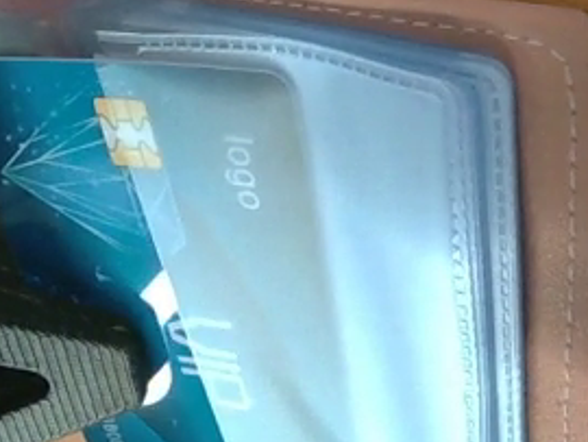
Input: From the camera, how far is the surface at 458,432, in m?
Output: About 0.115m
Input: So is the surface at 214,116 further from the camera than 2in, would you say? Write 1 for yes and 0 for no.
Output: 1
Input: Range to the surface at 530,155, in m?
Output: About 0.090m
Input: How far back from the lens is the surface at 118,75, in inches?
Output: About 4.5in
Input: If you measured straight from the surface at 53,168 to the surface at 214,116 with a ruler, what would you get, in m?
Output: About 0.031m
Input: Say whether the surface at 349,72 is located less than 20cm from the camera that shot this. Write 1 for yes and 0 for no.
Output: 1
